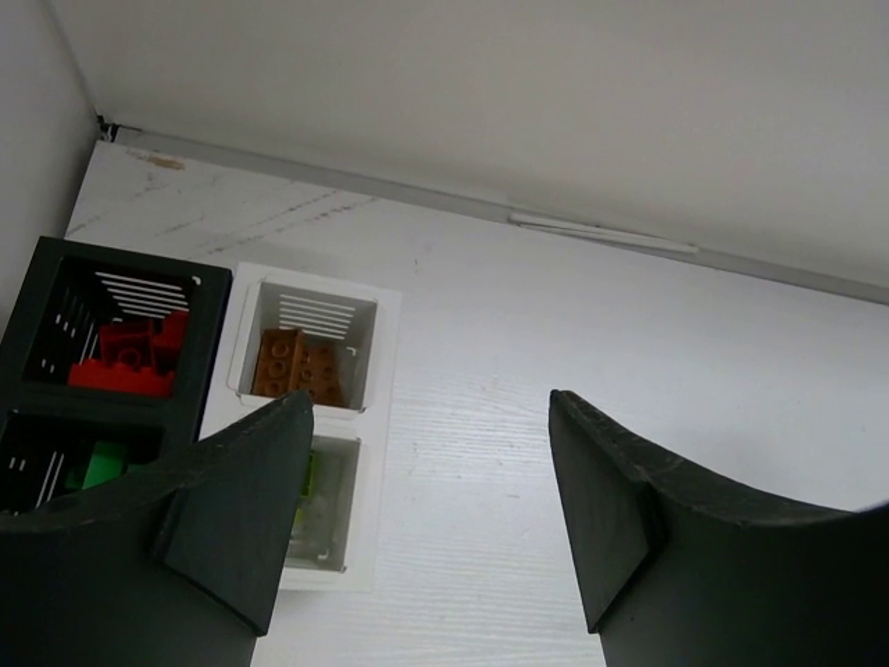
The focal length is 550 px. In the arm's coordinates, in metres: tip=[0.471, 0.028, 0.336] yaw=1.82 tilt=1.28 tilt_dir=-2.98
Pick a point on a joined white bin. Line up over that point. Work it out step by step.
Joined white bin: pixel (363, 430)
Where the gripper would land: (335, 494)
Gap right in the picture ≈ 0.008 m
Gap up in the picture ≈ 0.033 m
Picture right, in the arm's axes = (cos(yaw), sin(yaw)) = (cos(1.82), sin(1.82)) = (-0.247, 0.969)
Picture up, in the arm's axes = (-sin(yaw), cos(yaw)) = (-0.969, -0.247)
Move = gap right × picture right + gap up × picture up = 0.008 × (-0.247, 0.969) + 0.033 × (-0.969, -0.247) = (-0.034, 0.000) m
Target = tip + move = (0.471, 0.028) + (-0.034, 0.000) = (0.437, 0.028) m
Distance to move = √((-0.034)² + 0.000²) = 0.034 m
Lined up before moving (within 0.02 m)? 0.034 ≥ 0.02, so no
